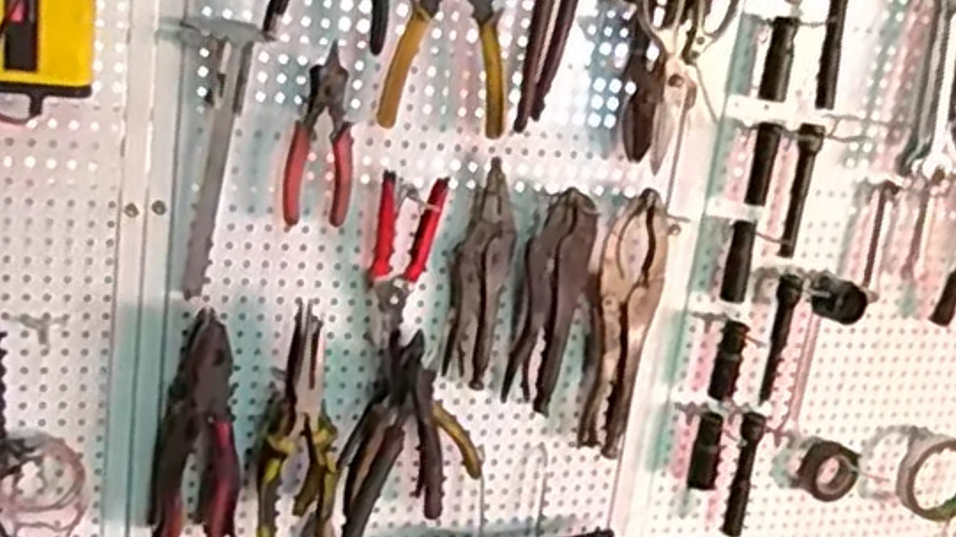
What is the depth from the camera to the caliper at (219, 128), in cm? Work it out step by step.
Opposite edges: (199, 14), (197, 299)
Real span parallel to the image plane ~ 23.4 cm
Apparent span = sqrt((199 - 197)**2 + (299 - 14)**2) = 285 px
Focal length ~ 1060 px
Depth = focal length * real span / apparent span = 1060 * 23.4 / 285 = 87.0 cm
